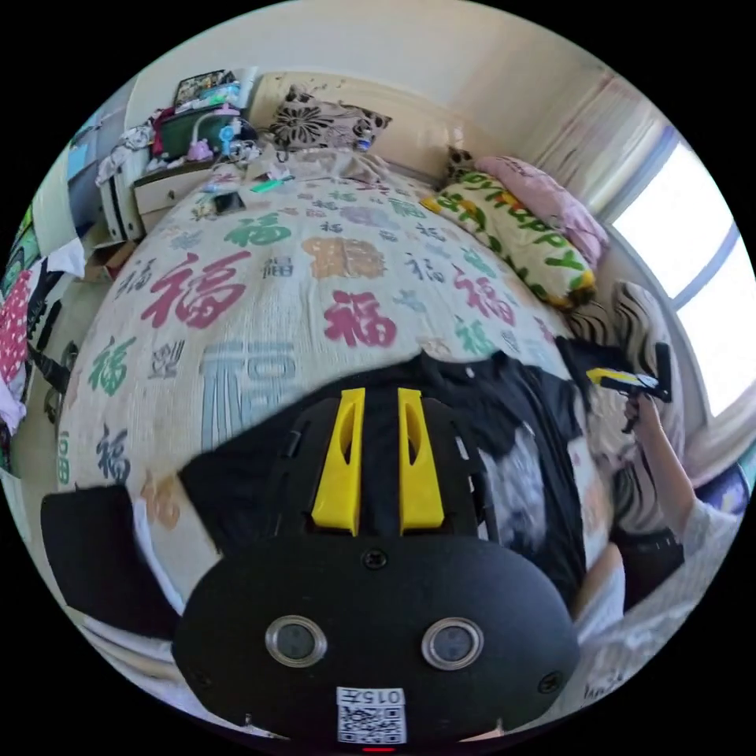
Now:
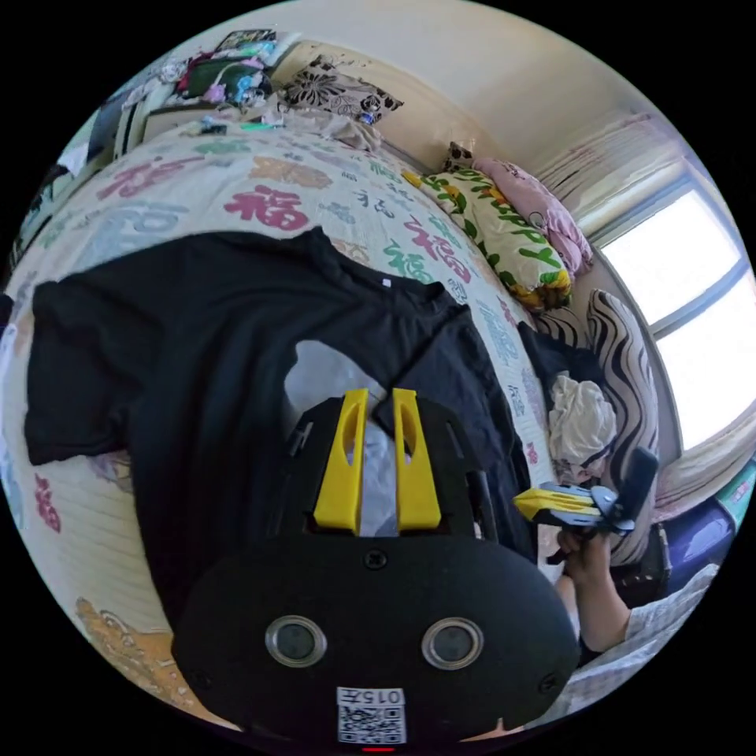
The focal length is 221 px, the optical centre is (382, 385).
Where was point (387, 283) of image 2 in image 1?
[470, 373]
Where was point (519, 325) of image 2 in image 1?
[557, 340]
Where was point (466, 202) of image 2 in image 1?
[485, 217]
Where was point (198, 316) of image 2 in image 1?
[378, 455]
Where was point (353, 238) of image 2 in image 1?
[431, 331]
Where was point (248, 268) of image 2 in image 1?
[390, 405]
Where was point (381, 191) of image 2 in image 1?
[420, 244]
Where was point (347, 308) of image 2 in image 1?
[456, 411]
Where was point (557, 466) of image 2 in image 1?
[596, 459]
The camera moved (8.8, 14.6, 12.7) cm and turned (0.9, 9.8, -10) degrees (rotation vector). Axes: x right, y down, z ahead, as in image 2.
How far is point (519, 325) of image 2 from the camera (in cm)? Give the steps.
In image 1: (557, 340)
Lens distortion: too large to triangulate
Depth by eye ~ 64.1 cm
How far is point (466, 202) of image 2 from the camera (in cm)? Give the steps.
In image 1: (485, 217)
Lens distortion: too large to triangulate
Depth by eye ~ 78.9 cm
